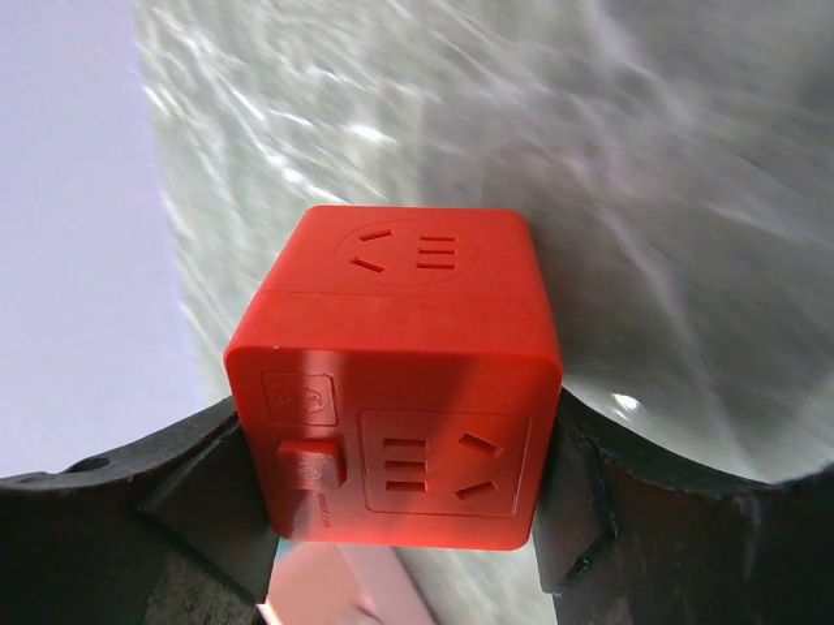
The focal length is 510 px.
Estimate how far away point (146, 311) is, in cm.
36.4
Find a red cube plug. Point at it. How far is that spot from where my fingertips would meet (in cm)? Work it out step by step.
Where the fingertips would meet: at (408, 373), depth: about 14.9 cm
Red cube plug: at (398, 378), depth: about 9.0 cm
Forward = object depth - fingertip depth = 9.0 - 14.9 = -5.9 cm
Right of the fingertips: about 0.0 cm
Down from the fingertips: about -0.6 cm
Total distance = sqrt(forward^2 + right^2 + down^2) = sqrt((-5.9)^2 + 0.0^2 + (-0.6)^2) = 5.9 cm
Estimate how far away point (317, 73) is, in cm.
16.8
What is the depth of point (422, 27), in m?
0.13
